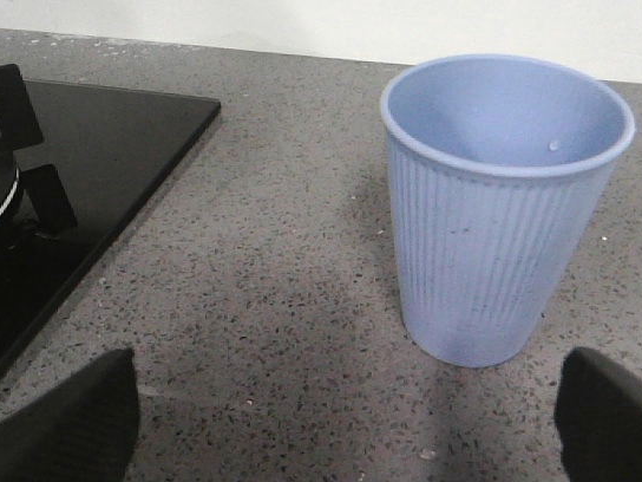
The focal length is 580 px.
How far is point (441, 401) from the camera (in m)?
0.231
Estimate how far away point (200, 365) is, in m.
0.244
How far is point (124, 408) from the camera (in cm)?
9.3
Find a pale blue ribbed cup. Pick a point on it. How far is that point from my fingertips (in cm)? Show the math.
Where the fingertips would meet: pixel (364, 391), depth ~ 11.7 cm
Pale blue ribbed cup: pixel (506, 145), depth ~ 23.5 cm
Forward = object depth - fingertip depth = 23.5 - 11.7 = 11.8 cm
Right of the fingertips ~ 6.1 cm
Down from the fingertips ~ -6.7 cm
Total distance = sqrt(forward**2 + right**2 + down**2) = sqrt(11.8**2 + 6.1**2 + (-6.7)**2) = 14.9 cm
